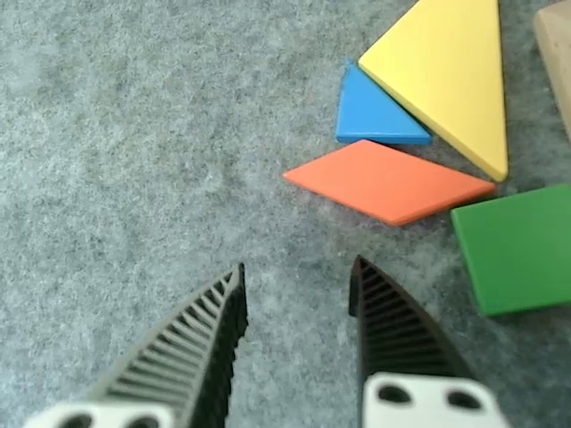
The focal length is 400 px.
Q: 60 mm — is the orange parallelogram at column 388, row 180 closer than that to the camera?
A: no
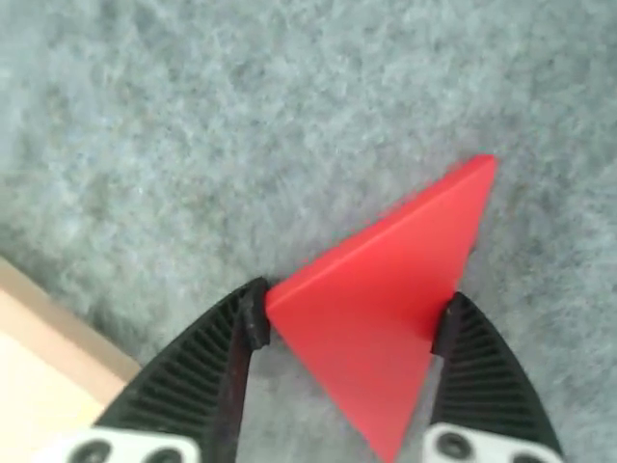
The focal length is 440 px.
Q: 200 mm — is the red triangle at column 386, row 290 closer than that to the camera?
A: yes
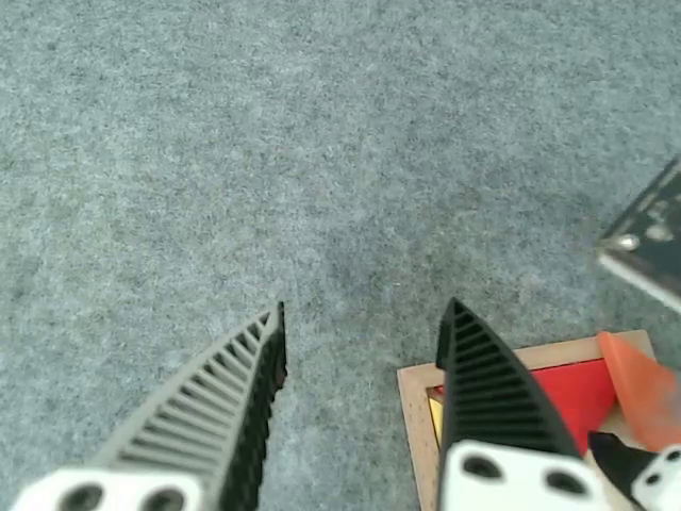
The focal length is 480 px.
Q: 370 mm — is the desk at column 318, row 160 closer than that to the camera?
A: yes
